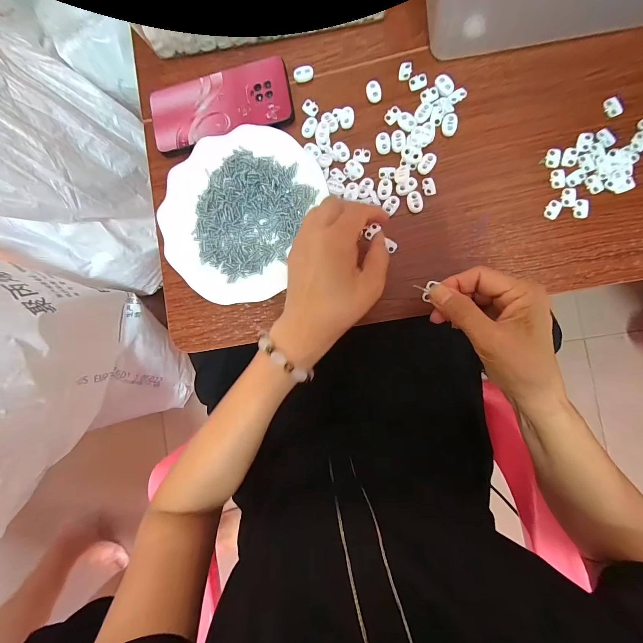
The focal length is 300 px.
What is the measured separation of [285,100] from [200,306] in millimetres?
251

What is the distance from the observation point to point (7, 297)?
469 millimetres

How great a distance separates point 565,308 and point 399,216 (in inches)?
27.32

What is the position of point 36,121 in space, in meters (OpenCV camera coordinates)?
(-0.440, -0.309, 0.462)

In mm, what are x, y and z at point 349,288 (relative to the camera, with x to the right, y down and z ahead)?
(22, -26, 235)

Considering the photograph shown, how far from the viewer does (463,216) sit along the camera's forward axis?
0.317 meters

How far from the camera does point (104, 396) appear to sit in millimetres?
646

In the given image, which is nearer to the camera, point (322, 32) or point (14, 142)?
point (322, 32)

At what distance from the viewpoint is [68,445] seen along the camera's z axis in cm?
54.5

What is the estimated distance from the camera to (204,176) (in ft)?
1.104

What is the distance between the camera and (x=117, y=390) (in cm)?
67.0

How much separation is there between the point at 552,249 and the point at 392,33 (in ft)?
0.951

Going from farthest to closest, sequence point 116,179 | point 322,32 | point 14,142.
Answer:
point 116,179
point 14,142
point 322,32

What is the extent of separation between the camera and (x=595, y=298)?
0.750 m

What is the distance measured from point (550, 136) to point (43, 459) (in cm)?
80.0

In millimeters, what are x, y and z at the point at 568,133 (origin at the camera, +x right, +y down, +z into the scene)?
(253, -193, 308)

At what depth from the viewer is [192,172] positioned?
0.334m

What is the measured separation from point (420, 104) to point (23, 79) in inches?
23.97

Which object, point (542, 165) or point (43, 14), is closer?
point (542, 165)

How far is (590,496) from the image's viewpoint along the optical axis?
260mm

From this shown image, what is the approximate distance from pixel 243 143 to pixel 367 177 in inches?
5.61

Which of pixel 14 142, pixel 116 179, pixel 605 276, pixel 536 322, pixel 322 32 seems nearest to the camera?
pixel 536 322

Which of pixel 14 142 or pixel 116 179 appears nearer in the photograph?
pixel 14 142
